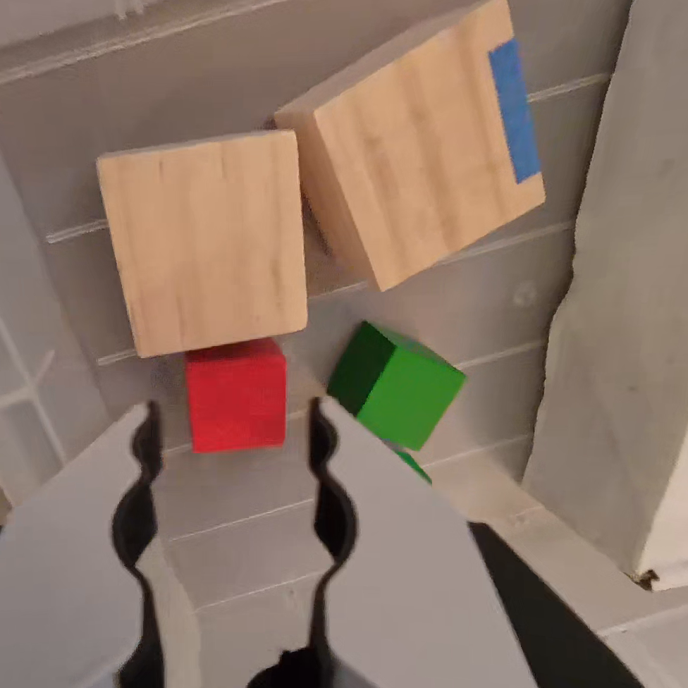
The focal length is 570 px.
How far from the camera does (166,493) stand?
0.574 ft

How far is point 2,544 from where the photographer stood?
0.074 m

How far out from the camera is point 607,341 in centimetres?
18.0

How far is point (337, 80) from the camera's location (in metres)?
0.137

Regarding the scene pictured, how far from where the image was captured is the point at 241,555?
19.1 cm
